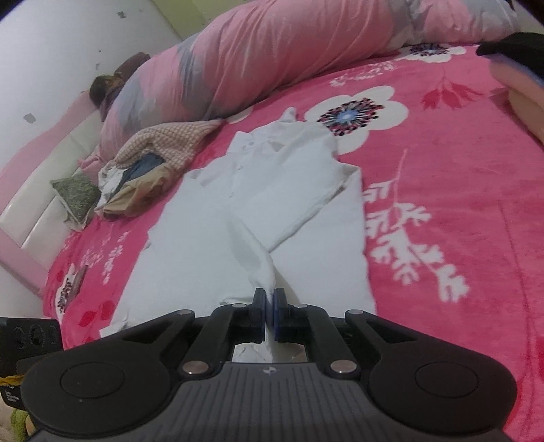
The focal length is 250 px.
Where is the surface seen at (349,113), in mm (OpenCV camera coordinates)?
(149, -227, 428)

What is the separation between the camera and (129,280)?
16.15 inches

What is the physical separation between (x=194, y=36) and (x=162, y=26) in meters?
1.752

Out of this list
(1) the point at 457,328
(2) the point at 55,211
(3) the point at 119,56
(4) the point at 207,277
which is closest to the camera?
(1) the point at 457,328

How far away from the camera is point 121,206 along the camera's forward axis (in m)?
0.612

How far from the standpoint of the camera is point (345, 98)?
0.474 metres

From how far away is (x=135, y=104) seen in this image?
65.8cm

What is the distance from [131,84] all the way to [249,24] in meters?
0.438

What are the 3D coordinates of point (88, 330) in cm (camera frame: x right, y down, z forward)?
(-35.1, 18.7, 37.5)

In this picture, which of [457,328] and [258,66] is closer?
[457,328]

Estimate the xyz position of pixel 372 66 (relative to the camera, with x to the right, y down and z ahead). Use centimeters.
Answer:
(26.6, -43.3, 51.9)

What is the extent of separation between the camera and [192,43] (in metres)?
0.572

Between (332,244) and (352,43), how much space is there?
57.6cm

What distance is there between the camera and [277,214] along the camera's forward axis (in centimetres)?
32.3

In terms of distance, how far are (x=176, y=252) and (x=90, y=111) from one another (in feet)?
4.482

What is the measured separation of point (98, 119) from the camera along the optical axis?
112.3 cm

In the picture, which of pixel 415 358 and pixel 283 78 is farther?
pixel 283 78

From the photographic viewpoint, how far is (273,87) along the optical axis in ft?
2.158

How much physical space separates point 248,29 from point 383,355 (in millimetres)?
713

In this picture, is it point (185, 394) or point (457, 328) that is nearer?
point (185, 394)

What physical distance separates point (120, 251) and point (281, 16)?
0.706 m

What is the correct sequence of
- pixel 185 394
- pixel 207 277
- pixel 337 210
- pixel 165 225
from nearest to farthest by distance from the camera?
1. pixel 185 394
2. pixel 337 210
3. pixel 207 277
4. pixel 165 225

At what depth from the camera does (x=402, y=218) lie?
0.766 feet
